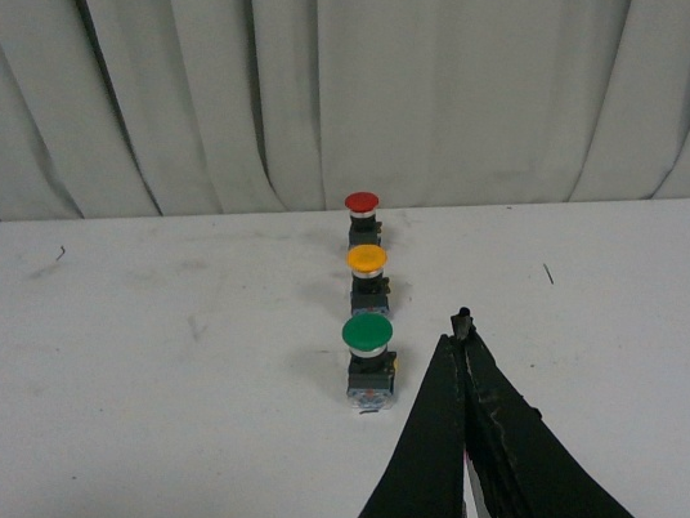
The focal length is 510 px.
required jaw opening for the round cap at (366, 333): 1.5 inches
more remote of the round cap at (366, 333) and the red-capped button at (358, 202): the red-capped button
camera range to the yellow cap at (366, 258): 18.8 inches
